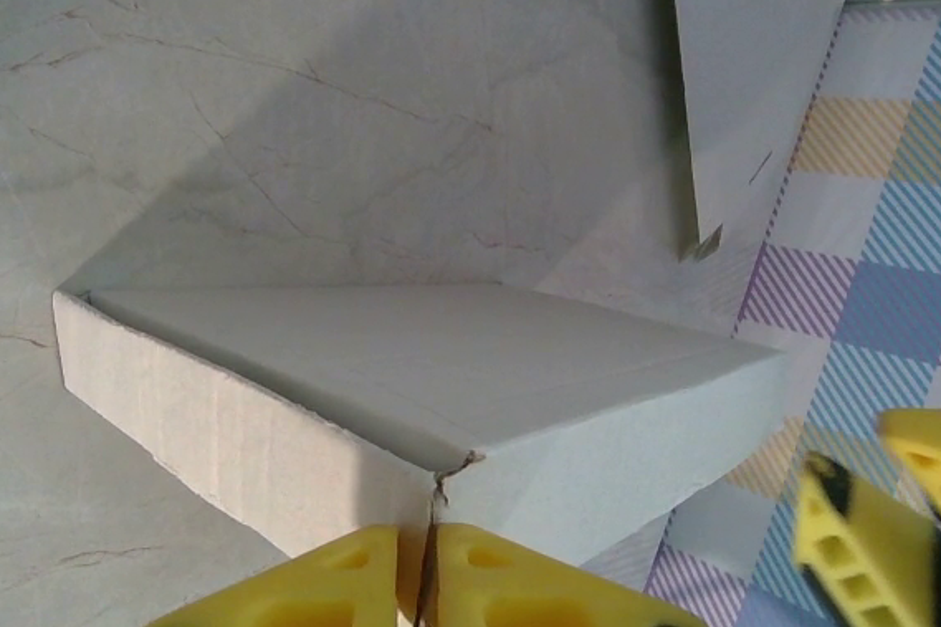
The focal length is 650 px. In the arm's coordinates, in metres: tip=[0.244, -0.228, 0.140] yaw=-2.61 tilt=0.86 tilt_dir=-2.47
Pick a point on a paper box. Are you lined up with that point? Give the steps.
Paper box: at (315, 411)
Spot straight below the gripper: (275, 477)
Gap right in the picture ≈ 0.006 m
Gap up in the picture ≈ 0.013 m
Picture right, in the arm's axes = (cos(yaw), sin(yaw)) = (cos(-2.61), sin(-2.61)) = (-0.862, -0.507)
Picture up, in the arm's axes = (-sin(yaw), cos(yaw)) = (0.507, -0.862)
Move = gap right × picture right + gap up × picture up = 0.006 × (-0.862, -0.507) + 0.013 × (0.507, -0.862) = (0.001, -0.014) m
Target = tip + move = (0.244, -0.228) + (0.001, -0.014) = (0.245, -0.242) m
Length of the move = √(0.001² + (-0.014)²) = 0.014 m
Lined up (within 0.02 m)? 0.014 < 0.02, so yes
